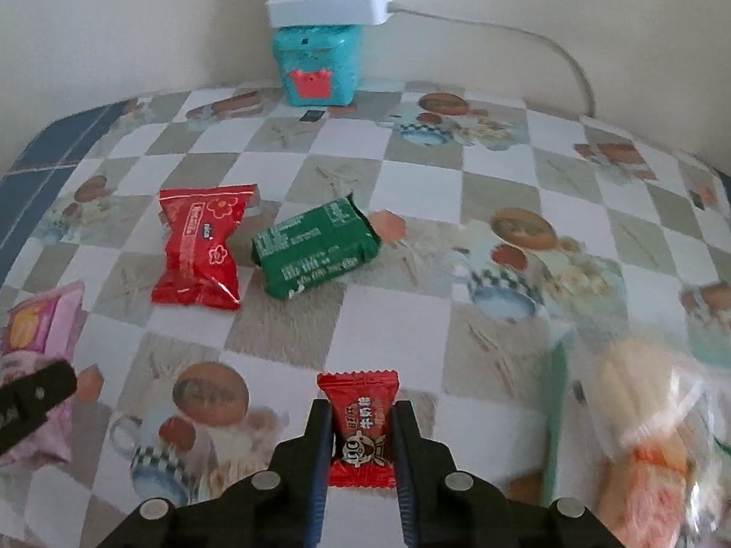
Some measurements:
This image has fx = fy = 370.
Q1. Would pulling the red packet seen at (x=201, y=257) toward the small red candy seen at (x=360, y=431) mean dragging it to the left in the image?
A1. No.

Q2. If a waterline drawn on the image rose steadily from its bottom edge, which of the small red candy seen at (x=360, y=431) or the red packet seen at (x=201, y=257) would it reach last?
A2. The red packet.

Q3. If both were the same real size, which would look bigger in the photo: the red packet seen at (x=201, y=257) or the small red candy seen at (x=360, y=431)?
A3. The small red candy.

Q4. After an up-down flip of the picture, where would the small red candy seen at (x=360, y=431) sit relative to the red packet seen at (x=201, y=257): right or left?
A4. Right.

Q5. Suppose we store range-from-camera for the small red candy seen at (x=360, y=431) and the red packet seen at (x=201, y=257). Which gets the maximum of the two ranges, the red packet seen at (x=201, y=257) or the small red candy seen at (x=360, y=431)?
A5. The red packet.

